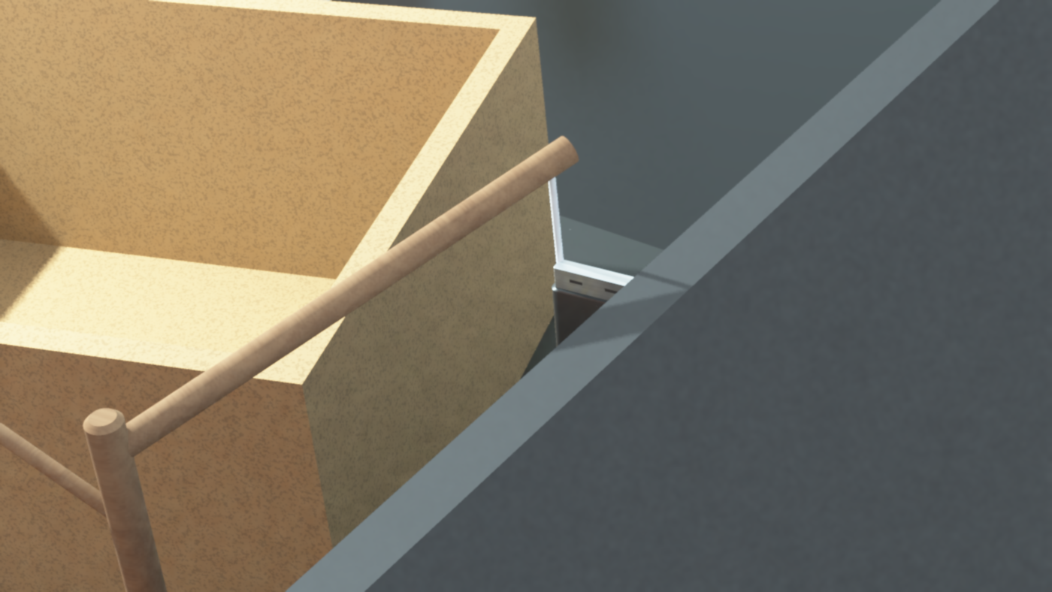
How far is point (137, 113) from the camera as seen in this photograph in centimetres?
124.9

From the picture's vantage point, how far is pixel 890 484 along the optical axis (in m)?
0.965

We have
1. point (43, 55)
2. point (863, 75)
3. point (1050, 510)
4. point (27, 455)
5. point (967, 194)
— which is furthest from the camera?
point (43, 55)

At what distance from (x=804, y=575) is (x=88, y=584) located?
329 millimetres

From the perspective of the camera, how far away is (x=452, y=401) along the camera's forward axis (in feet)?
3.596

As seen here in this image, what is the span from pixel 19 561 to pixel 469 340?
233 millimetres

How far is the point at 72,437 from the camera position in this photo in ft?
3.228

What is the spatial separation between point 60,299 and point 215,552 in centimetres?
32.9

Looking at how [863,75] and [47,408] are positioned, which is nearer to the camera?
[863,75]

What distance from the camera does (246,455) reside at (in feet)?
3.138

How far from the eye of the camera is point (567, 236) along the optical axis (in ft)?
4.242

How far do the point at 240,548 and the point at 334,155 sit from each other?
295mm

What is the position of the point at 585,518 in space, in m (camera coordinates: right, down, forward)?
(0.020, 0.073, 0.761)

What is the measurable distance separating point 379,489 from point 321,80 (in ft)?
0.883

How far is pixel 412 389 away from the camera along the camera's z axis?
1042 millimetres

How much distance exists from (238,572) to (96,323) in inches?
11.83

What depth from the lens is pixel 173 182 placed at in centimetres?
127.0

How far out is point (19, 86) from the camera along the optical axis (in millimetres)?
1265

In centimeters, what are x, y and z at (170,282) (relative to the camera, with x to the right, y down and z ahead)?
(-19.7, -0.8, 128.7)

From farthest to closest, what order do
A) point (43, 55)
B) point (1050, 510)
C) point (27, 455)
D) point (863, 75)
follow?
point (43, 55)
point (1050, 510)
point (863, 75)
point (27, 455)

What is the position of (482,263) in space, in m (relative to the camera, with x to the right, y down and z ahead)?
(-0.021, -0.016, 1.115)

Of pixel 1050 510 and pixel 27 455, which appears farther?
pixel 1050 510
